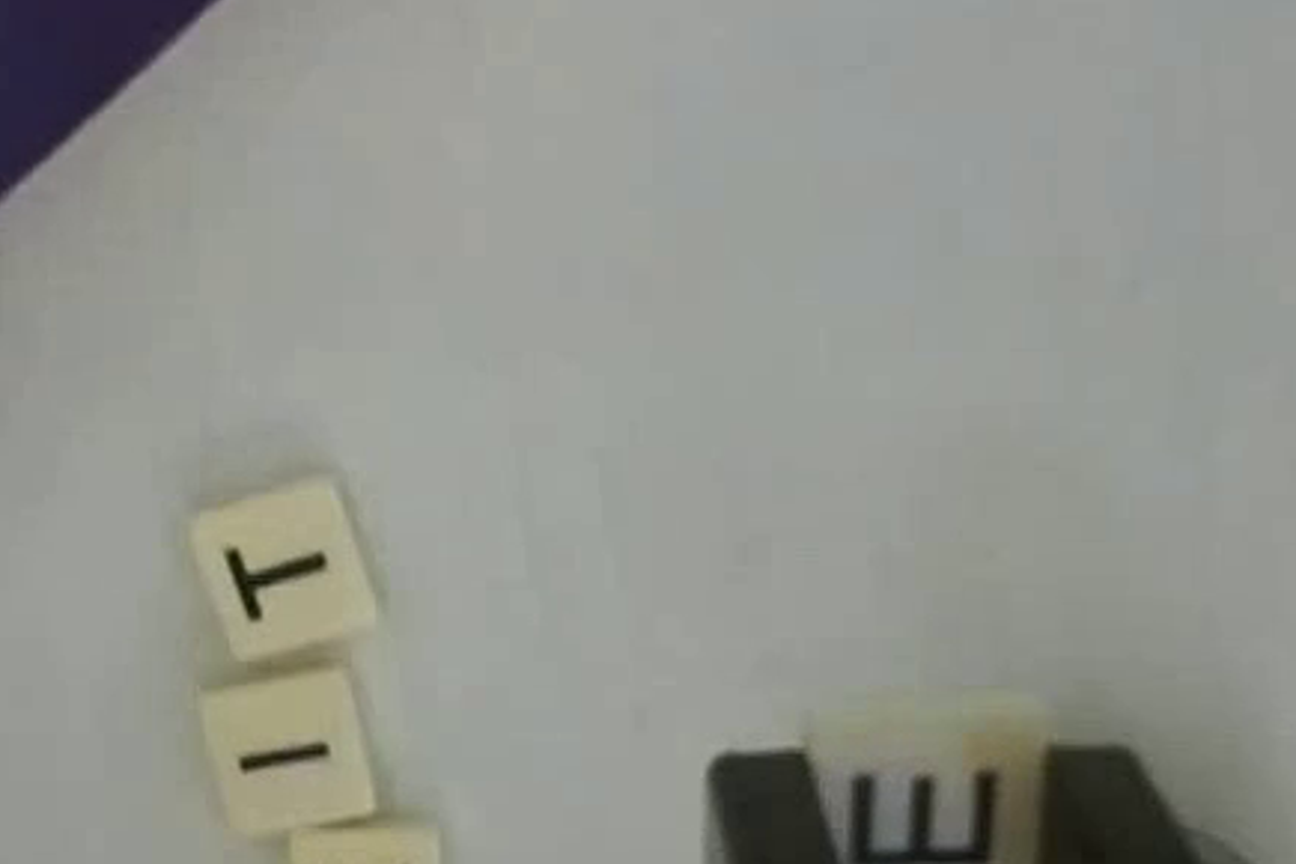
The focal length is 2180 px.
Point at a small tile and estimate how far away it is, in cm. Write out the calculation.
Pixel: (287, 743)
Edge pixels: (214, 769), (363, 738)
Apparent span = sqrt((363 - 214)**2 + (769 - 738)**2) = 152 px
Real span ~ 1.8 cm
Distance = focal length * real span / apparent span = 2180 * 1.8 / 152 = 25.8 cm
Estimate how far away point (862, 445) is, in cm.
24.8
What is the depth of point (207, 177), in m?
0.246
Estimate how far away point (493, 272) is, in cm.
24.6
